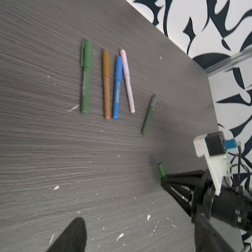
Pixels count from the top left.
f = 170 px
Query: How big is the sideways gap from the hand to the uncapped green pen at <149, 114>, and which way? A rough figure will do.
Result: Right: 3 centimetres
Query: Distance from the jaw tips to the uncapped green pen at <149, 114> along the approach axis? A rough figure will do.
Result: Around 33 centimetres
